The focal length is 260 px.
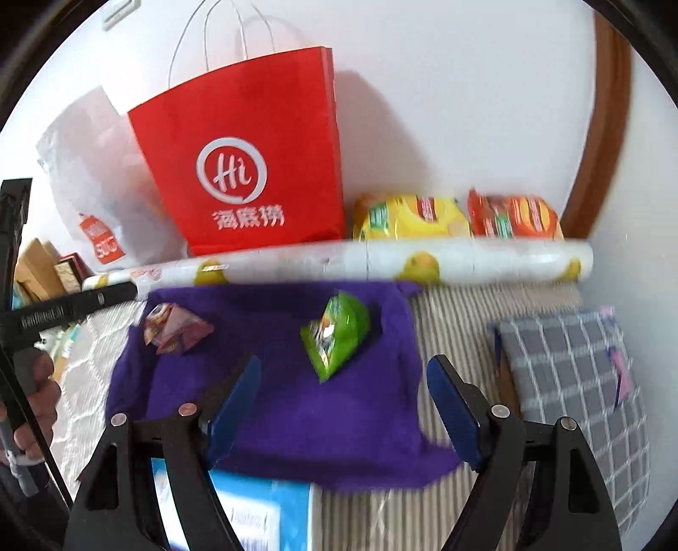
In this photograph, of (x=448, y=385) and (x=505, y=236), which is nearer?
(x=448, y=385)

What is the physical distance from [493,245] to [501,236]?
85mm

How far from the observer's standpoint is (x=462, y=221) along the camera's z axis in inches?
13.53

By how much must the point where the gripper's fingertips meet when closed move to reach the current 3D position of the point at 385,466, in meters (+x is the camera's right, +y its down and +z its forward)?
(0.031, 0.104, 0.039)

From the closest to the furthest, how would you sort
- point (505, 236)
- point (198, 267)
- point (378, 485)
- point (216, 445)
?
1. point (216, 445)
2. point (378, 485)
3. point (198, 267)
4. point (505, 236)

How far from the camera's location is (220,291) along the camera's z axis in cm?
29.4

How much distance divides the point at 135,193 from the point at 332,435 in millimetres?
380

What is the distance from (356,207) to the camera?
1.232 feet

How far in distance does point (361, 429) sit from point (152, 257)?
0.362m

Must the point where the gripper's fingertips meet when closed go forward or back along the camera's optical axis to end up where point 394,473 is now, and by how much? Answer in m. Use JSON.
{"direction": "forward", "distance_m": 0.030}

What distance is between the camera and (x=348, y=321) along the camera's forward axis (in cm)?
23.9

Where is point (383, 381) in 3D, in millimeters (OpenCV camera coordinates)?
(37, 87, 232)

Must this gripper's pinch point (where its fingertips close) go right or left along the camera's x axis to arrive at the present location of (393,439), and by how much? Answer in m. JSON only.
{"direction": "right", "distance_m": 0.039}

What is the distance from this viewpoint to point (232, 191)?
261 millimetres

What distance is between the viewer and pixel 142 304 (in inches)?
13.01

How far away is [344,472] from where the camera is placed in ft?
0.560

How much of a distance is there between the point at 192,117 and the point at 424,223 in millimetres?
310

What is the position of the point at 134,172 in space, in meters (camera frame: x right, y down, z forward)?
(-0.285, -0.157, 0.243)

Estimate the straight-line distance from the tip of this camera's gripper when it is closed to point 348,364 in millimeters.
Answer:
132

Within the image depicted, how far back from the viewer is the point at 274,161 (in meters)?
0.235

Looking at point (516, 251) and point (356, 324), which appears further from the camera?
point (516, 251)

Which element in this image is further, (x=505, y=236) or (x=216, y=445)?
(x=505, y=236)

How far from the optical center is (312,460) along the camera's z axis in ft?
0.622

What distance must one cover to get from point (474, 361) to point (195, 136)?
1.249ft

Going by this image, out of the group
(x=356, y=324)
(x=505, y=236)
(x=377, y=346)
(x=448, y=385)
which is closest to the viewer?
(x=448, y=385)

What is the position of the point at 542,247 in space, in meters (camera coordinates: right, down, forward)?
(0.265, -0.054, 0.273)

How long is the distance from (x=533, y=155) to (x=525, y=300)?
25.6cm
